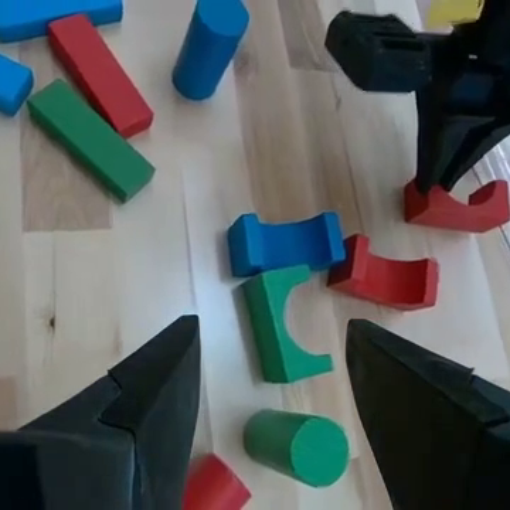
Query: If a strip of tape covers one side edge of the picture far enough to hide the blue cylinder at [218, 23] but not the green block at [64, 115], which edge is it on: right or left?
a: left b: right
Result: b
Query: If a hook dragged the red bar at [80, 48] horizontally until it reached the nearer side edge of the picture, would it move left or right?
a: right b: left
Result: b
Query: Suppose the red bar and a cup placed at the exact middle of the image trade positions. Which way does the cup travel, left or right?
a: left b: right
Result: a
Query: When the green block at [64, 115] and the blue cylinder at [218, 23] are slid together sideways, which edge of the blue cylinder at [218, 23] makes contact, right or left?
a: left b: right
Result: a
